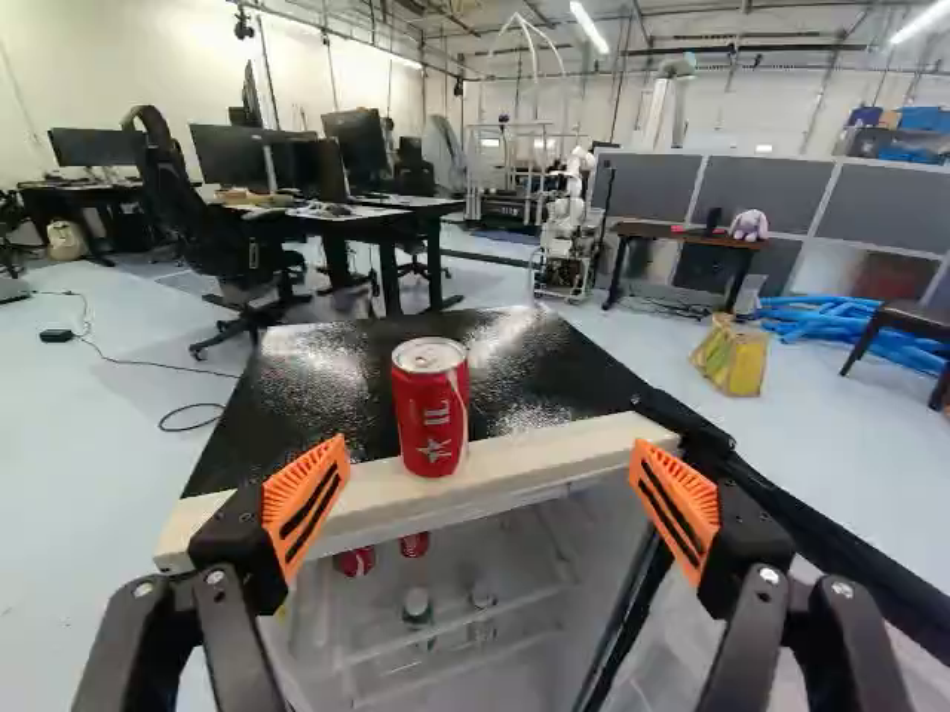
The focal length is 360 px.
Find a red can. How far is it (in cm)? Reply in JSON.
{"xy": [431, 408], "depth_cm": 25.3}
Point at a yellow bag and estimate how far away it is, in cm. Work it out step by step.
Pixel: (732, 356)
Opposite edges: (702, 341), (763, 371)
Apparent size = sqrt((763 - 702)^2 + (371 - 341)^2) = 68 px
True size: about 37.0 cm
Depth = focal length * true size / apparent size = 360 * 37.0 / 68 = 195.9 cm
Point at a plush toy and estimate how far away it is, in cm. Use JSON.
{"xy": [747, 226], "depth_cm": 256.0}
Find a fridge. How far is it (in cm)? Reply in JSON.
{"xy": [515, 356], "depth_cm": 48.4}
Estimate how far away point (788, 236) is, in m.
2.784
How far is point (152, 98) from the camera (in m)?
4.041
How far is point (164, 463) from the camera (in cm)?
132.2
